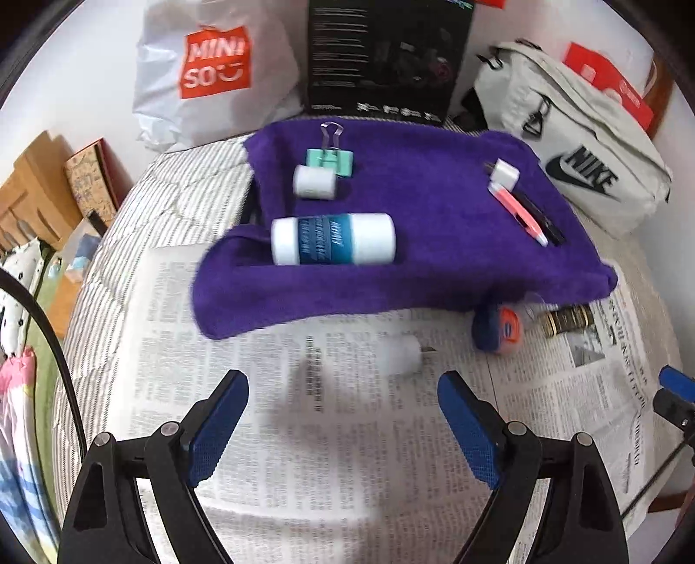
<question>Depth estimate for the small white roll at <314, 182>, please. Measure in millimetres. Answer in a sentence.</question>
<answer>The estimated depth of the small white roll at <314, 182> from the camera is 200 mm.</answer>
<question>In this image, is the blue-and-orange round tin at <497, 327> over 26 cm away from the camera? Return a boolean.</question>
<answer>False</answer>
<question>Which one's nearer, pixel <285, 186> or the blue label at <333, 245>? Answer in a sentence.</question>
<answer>The nearer to the camera, of pixel <285, 186> and the blue label at <333, 245>, is the blue label at <333, 245>.</answer>
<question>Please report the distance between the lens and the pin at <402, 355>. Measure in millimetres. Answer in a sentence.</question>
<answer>The depth of the pin at <402, 355> is 160 mm.</answer>
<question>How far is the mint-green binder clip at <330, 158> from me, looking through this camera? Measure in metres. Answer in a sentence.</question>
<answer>The estimated depth of the mint-green binder clip at <330, 158> from the camera is 0.227 m.</answer>
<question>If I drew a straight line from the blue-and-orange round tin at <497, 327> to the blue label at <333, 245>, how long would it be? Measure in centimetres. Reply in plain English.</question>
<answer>Straight-line distance, the blue-and-orange round tin at <497, 327> to the blue label at <333, 245>: 11.7 cm.</answer>
